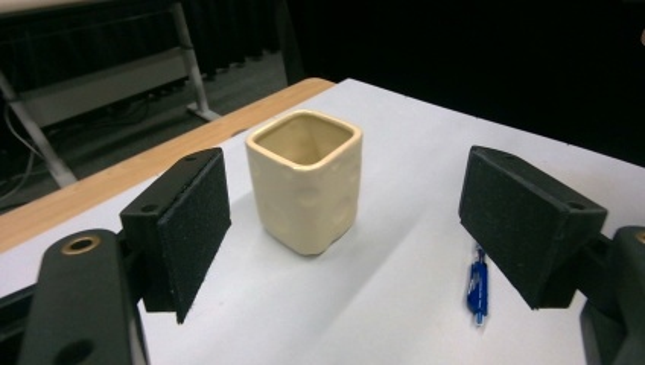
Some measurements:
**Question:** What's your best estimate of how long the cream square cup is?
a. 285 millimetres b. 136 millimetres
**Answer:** b. 136 millimetres

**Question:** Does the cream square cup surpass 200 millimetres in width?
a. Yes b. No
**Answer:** b. No

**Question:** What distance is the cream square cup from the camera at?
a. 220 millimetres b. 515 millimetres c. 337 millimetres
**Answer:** c. 337 millimetres

